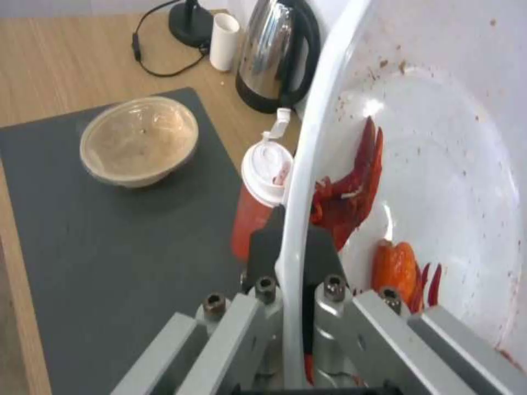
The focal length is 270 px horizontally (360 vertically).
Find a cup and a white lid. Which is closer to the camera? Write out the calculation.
Cup: pixel (225, 28), depth: about 73.7 cm
White lid: pixel (266, 158), depth: about 40.9 cm
Comparison: 40.9 < 73.7
Closer to the camera: white lid
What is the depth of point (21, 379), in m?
0.358
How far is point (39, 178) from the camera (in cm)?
47.6
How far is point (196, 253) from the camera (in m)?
0.509
